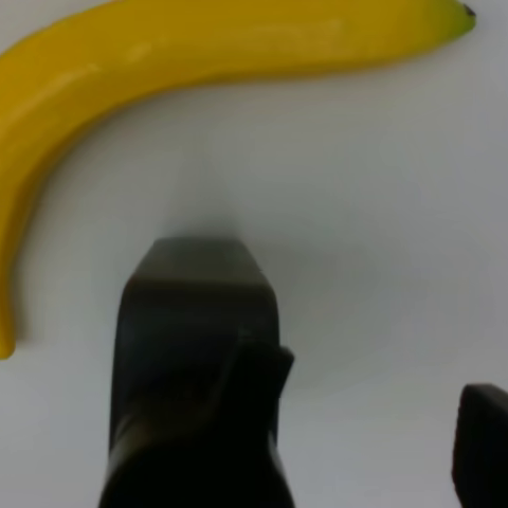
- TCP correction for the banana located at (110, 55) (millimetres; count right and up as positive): (-24, +53)
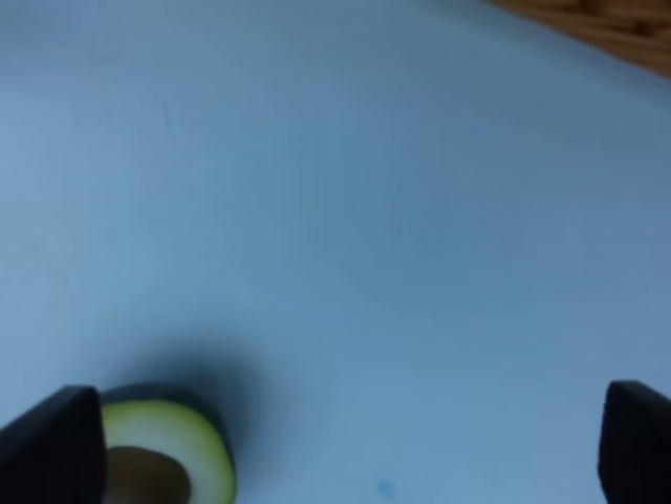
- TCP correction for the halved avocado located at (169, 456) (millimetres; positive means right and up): (-55, -68)
